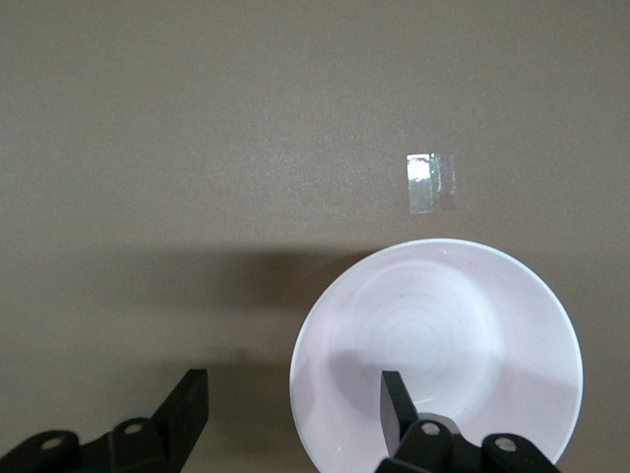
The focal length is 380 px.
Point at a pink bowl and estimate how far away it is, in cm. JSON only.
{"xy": [443, 336], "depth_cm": 19.3}
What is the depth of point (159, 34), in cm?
18.1
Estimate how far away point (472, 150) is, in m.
0.188
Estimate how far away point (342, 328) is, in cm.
19.2
